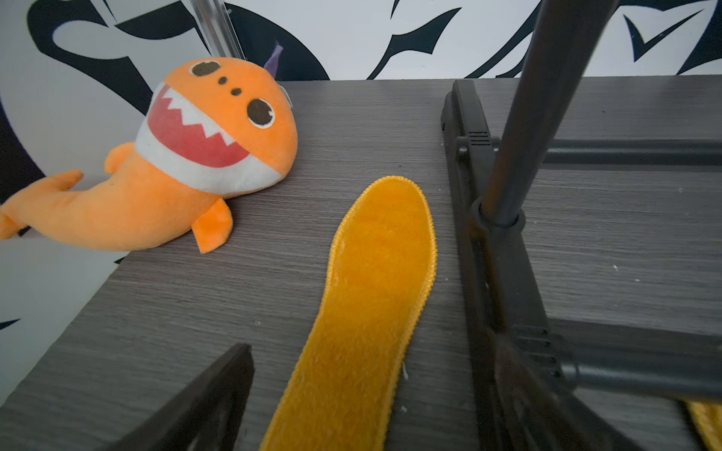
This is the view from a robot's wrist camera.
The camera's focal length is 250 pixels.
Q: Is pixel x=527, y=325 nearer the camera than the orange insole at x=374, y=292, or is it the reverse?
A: Pixel x=527, y=325.
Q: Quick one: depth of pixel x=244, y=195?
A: 25 cm.
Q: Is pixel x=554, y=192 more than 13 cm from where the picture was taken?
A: Yes.
